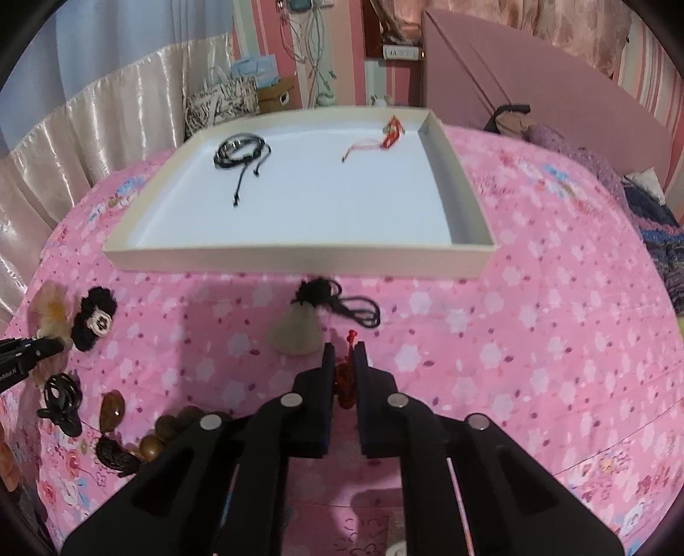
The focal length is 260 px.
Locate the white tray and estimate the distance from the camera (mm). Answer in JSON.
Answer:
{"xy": [299, 261], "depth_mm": 168}

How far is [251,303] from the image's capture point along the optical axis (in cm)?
17.3

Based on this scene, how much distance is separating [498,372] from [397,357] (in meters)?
0.06

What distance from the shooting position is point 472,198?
17.4 centimetres

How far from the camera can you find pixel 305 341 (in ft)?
0.50

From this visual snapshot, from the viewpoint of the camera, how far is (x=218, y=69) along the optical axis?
0.75m

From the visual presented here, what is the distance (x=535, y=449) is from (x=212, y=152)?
46.4cm

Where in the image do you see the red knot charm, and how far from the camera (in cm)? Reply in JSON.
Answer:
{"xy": [345, 381], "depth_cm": 10.6}

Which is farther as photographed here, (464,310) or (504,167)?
(504,167)

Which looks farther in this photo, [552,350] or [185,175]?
[185,175]

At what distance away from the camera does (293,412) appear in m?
0.07

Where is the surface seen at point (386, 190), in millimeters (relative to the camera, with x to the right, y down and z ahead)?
(40, -82, 229)

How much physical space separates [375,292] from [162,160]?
1.359ft

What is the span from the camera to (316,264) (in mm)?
170

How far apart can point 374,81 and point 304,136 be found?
907 mm

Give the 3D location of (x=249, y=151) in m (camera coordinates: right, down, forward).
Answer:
(-0.121, -0.168, 0.299)

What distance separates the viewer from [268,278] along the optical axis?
0.603 feet

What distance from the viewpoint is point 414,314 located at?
0.527 ft

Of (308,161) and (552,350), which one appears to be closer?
(552,350)
